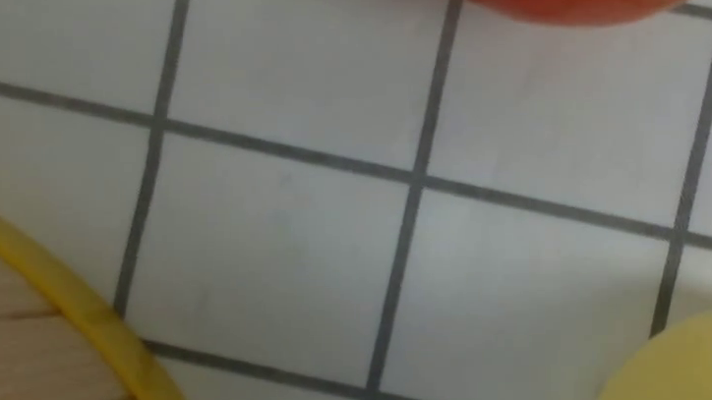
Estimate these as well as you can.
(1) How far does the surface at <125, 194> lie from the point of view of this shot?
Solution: Looks like 174 millimeters.
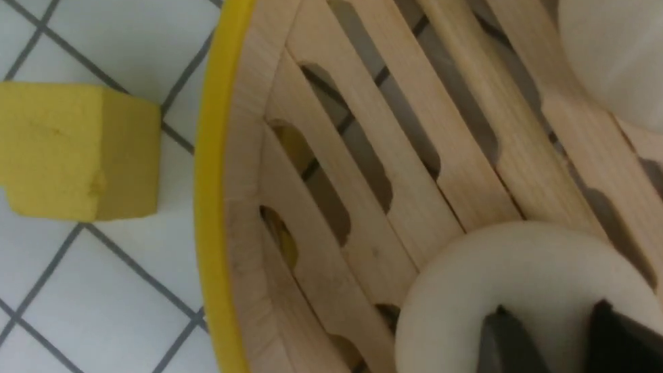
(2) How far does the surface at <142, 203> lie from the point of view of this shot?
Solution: Looks like 187 millimeters.
